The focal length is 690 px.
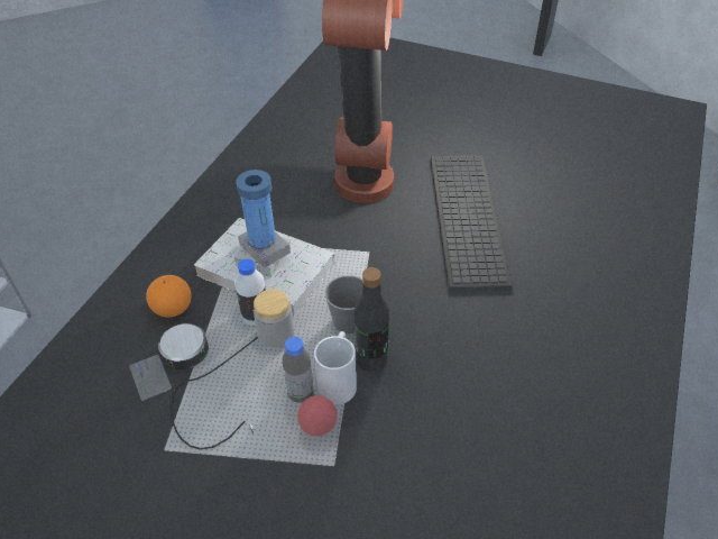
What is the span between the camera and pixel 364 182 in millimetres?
1574

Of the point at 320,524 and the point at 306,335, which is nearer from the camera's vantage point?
the point at 320,524

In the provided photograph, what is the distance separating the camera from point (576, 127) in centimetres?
178.4

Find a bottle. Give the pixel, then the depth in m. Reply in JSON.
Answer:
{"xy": [297, 371], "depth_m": 1.153}

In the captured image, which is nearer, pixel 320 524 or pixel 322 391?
pixel 320 524

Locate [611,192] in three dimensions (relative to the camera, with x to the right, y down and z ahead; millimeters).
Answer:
(601, -183, 1602)

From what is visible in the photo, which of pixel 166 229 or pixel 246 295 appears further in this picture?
pixel 166 229

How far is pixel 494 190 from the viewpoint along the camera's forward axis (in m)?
1.613

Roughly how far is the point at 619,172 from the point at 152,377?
1.168 metres

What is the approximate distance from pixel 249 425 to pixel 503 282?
22.59 inches

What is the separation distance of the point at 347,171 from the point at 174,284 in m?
0.491

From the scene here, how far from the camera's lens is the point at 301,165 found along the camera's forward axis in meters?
1.683

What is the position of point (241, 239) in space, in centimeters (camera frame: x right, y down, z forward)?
(-23.2, -5.9, 138.4)

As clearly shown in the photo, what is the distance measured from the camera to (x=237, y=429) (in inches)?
46.63

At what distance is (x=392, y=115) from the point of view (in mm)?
1828

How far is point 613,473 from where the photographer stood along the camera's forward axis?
111.5 cm

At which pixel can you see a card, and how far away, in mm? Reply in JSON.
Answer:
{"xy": [149, 377], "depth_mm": 1265}

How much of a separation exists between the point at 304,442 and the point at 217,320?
32.5cm

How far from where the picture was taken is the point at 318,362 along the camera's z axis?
3.772 ft

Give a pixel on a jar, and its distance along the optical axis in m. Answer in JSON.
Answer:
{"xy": [273, 318], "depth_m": 1.242}
